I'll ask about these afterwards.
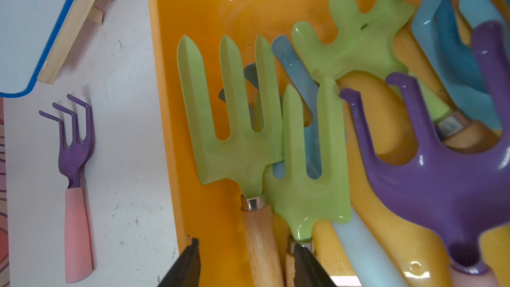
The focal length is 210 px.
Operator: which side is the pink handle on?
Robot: left
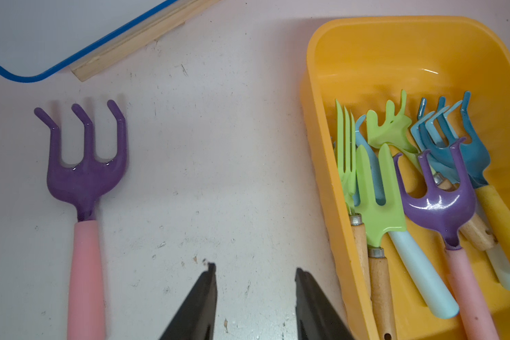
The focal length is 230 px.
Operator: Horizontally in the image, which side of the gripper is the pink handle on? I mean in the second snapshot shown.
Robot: left
